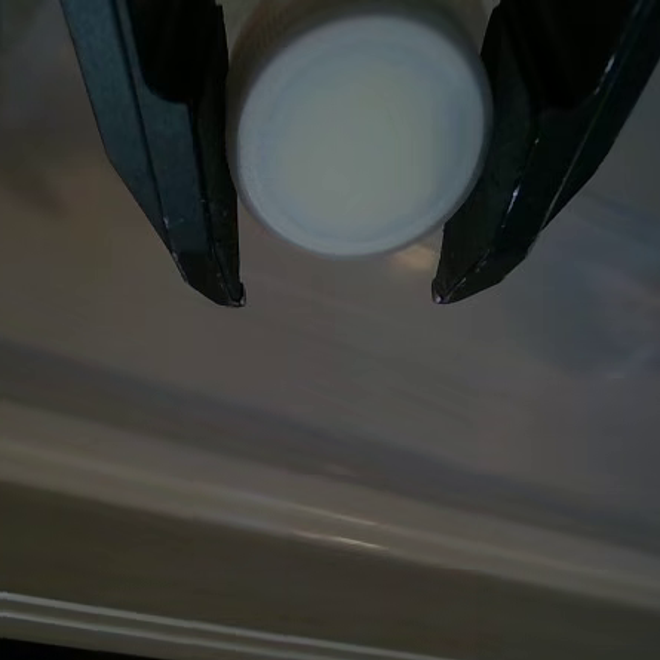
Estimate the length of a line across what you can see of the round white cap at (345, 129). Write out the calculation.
Real size ≈ 3.3 cm
Edges: (229, 129), (491, 129)
Apparent size = 491 − 229 = 262 px
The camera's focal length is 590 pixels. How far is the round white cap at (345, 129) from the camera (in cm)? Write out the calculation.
Depth = focal length × real size / apparent size = 590 × 3.3 / 262 = 7.4 cm
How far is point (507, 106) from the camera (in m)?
0.072
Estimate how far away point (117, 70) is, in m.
0.063
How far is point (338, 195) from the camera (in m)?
0.079
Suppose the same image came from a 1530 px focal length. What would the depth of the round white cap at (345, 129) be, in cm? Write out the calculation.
Depth = focal length × real size / apparent size = 1530 × 3.3 / 262 = 19.3 cm
